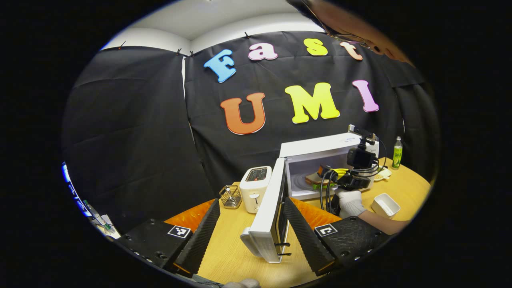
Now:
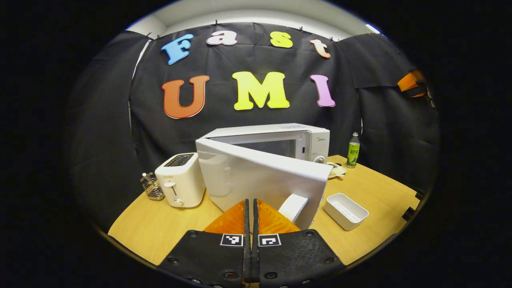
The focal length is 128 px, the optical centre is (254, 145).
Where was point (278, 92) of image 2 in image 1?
[328, 102]
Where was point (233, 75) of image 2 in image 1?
[286, 90]
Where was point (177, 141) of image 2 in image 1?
[243, 155]
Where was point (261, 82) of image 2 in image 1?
[311, 95]
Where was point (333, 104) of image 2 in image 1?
[377, 108]
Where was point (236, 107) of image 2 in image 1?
[294, 121]
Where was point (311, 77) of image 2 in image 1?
[353, 83]
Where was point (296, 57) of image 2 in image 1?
[334, 63]
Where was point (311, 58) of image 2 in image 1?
[348, 63]
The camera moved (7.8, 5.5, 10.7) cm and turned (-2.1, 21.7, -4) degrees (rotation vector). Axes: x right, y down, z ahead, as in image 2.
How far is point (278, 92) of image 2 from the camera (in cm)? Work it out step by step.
Match in image 1: (328, 102)
Lens distortion: too large to triangulate
Depth by eye: about 78.3 cm
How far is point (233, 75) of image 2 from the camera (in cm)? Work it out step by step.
Match in image 1: (286, 90)
Lens distortion: too large to triangulate
Depth by eye: about 70.6 cm
